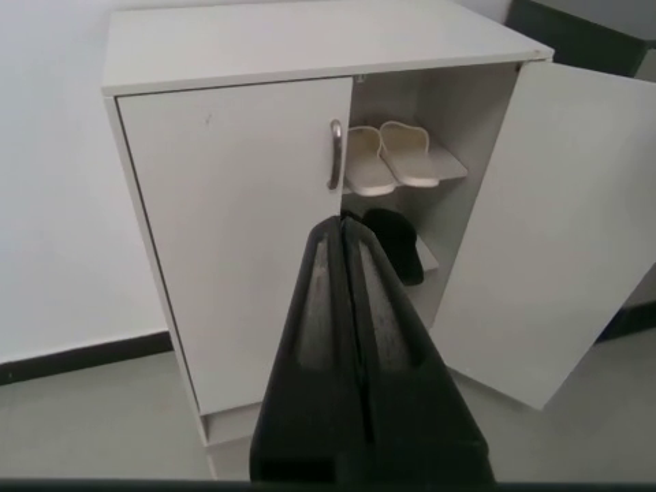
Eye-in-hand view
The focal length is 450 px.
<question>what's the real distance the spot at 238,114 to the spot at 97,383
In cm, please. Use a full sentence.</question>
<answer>In the real scene, the spot at 238,114 and the spot at 97,383 are separated by 91.0 centimetres, point to point.</answer>
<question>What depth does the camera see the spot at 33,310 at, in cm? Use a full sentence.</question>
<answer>Along the camera's viewing axis, the spot at 33,310 is 97.9 centimetres out.</answer>
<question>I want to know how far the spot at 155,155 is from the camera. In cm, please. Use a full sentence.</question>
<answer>The scene depth at the spot at 155,155 is 51.1 centimetres.</answer>
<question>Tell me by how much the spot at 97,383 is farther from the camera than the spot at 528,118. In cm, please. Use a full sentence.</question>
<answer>The spot at 97,383 sits deeper in the scene than the spot at 528,118, by 44.3 centimetres.</answer>
